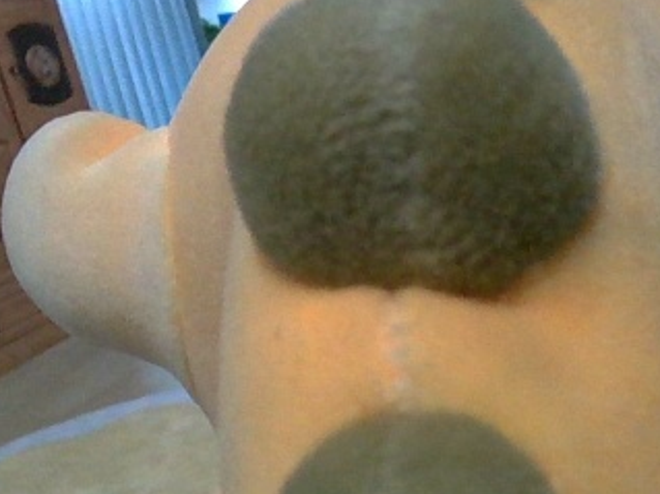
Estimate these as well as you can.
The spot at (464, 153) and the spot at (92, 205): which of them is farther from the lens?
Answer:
The spot at (92, 205) is further away.
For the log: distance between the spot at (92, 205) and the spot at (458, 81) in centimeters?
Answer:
About 8.8 cm, straight-line.
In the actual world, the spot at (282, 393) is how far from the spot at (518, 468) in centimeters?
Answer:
Straight line: 2.1 cm.
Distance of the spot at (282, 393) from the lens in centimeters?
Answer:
About 7.1 cm.
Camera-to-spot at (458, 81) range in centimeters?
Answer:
Estimated at 6.4 cm.
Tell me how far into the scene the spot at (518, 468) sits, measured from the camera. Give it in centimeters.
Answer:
About 6.3 cm from the camera.
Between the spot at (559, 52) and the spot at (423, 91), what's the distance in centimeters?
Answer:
It's about 1.4 cm.
